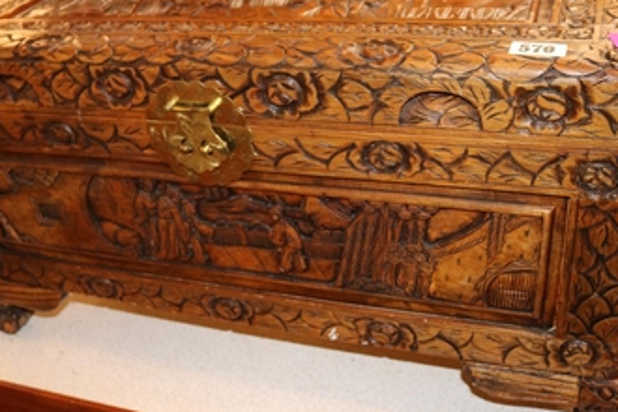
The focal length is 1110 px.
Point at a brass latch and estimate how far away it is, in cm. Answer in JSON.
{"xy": [199, 132], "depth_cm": 98.9}
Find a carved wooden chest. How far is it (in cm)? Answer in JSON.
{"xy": [323, 152], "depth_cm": 96.7}
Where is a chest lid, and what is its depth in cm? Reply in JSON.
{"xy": [328, 38], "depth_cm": 96.1}
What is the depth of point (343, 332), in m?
1.052
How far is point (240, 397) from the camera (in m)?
1.111
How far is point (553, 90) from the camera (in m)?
0.876
